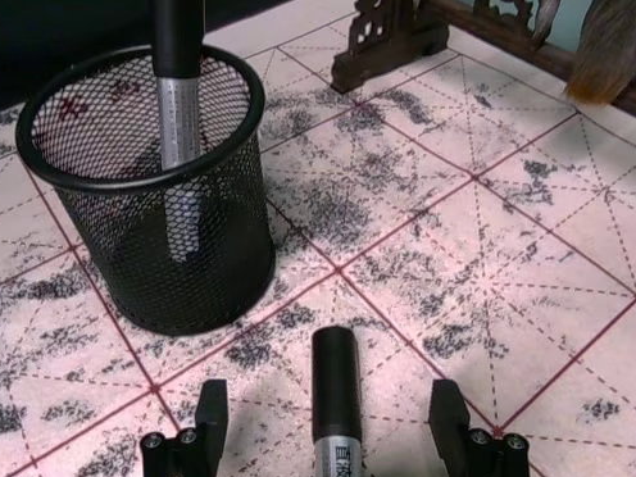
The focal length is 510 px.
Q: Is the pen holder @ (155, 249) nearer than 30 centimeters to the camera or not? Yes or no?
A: yes
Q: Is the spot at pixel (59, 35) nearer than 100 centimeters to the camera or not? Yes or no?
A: yes
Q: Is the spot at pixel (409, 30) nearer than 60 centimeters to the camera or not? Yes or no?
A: yes
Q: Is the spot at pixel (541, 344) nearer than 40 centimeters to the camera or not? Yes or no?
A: yes
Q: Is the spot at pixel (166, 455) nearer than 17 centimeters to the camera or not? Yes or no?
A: yes
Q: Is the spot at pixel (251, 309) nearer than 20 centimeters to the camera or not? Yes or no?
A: no
